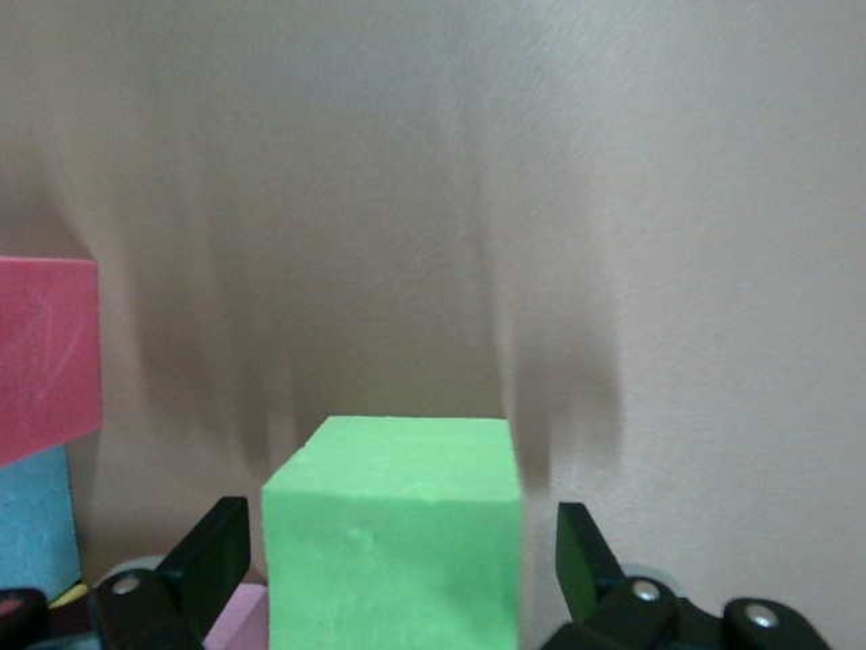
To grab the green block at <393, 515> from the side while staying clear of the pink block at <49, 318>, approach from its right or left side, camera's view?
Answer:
Right.
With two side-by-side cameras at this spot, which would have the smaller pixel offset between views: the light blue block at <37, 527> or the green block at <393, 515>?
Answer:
The light blue block.
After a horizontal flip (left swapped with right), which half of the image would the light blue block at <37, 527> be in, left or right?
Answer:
Right.
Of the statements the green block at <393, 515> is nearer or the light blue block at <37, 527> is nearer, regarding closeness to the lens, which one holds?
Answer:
The green block is nearer.
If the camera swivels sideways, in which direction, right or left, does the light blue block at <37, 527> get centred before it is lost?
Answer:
Left.
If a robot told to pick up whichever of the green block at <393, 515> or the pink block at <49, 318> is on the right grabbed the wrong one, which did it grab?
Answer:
The pink block.
